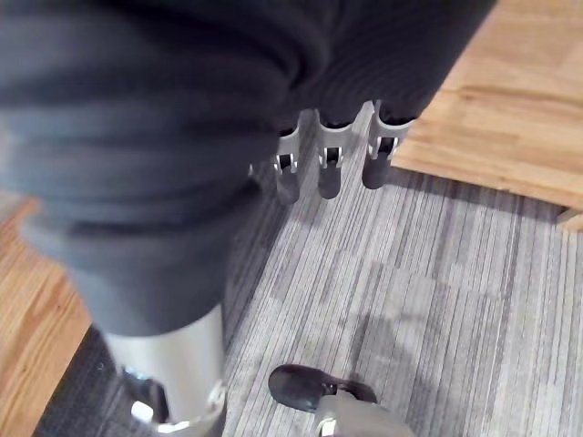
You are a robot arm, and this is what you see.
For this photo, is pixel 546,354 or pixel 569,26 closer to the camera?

pixel 569,26

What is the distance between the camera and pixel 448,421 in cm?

approximately 51.7 centimetres

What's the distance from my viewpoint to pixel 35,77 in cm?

approximately 4.4 centimetres

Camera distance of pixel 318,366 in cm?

approximately 55.9 centimetres

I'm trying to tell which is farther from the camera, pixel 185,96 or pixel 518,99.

pixel 518,99

